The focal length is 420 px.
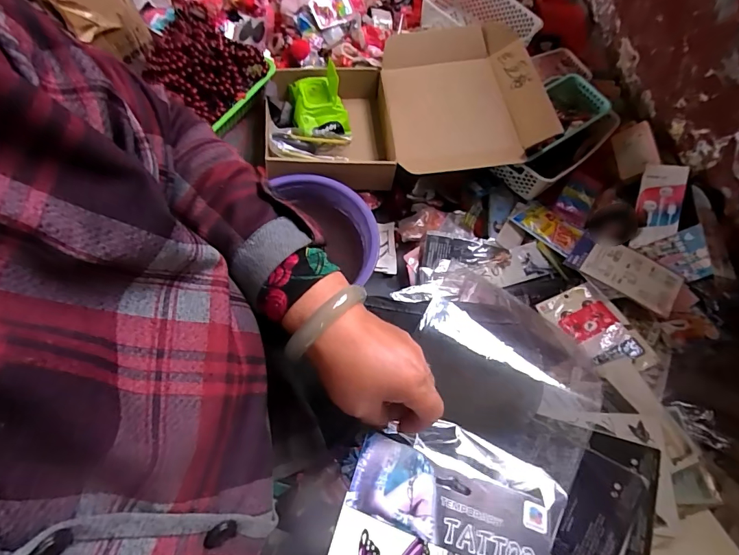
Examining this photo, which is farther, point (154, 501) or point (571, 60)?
point (571, 60)

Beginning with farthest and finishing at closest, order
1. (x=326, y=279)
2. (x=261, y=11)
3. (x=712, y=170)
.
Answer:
(x=261, y=11), (x=712, y=170), (x=326, y=279)

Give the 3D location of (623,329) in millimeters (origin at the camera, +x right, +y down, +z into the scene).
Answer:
(454, 92, 747)

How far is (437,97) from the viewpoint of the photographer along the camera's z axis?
1032 mm

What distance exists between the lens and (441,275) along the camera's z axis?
797 millimetres

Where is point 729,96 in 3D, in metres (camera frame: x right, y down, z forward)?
(0.696, -0.349, 0.807)

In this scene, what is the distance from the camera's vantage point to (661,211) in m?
0.848

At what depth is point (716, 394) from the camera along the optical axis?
0.666m

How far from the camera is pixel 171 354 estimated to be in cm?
20.8

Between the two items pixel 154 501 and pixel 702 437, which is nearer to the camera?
pixel 154 501

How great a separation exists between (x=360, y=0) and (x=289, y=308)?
3.638 ft

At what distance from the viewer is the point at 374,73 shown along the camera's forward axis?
1.028m

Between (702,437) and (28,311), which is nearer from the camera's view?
(28,311)

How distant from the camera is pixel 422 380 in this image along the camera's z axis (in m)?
0.289

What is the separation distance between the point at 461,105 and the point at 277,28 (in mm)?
528

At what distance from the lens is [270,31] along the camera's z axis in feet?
3.622

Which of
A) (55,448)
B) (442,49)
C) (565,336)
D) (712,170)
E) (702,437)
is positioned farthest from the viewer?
(442,49)

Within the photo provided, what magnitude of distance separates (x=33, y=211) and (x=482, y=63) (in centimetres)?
102.9

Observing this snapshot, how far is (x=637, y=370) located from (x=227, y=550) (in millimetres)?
714

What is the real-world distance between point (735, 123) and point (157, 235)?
1.038 metres

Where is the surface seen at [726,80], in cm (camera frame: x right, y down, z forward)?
(69.3, -38.1, 81.1)

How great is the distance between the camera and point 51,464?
15.6 centimetres

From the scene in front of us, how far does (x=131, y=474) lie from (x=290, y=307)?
0.427ft
